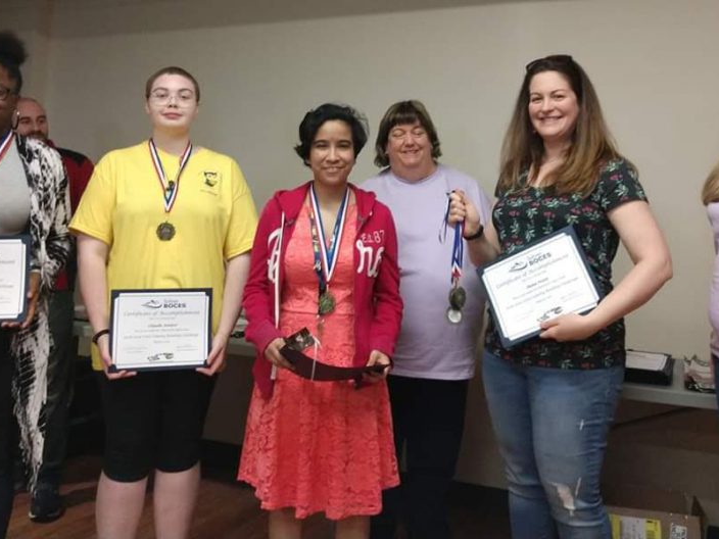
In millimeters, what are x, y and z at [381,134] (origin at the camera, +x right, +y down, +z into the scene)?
(77, -476, 2240)

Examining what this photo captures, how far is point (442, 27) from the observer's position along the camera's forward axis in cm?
302

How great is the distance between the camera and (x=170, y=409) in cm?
180

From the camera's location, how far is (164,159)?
1855 mm

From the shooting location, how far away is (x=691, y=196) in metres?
2.62

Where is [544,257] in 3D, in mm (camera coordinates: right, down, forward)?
(435, -28, 1494)

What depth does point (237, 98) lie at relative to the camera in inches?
136

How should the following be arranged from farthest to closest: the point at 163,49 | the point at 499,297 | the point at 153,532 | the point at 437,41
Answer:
the point at 163,49 > the point at 437,41 > the point at 153,532 > the point at 499,297

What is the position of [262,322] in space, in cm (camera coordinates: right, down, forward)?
(-26, 14, 170)

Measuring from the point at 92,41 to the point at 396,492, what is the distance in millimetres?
3229

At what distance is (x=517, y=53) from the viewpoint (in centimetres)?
288

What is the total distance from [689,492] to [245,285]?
6.78 ft

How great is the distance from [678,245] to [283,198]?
5.75 ft

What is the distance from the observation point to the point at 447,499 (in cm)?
296

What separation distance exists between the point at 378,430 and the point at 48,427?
5.85 ft

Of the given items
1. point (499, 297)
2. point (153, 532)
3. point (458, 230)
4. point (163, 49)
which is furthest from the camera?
point (163, 49)

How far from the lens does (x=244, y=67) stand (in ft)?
11.3

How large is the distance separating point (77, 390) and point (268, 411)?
2.26m

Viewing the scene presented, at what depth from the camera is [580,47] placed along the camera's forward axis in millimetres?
2778

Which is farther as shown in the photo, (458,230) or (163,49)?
(163,49)

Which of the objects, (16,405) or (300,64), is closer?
(16,405)

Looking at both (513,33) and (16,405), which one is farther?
(513,33)

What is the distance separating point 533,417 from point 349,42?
7.59 ft
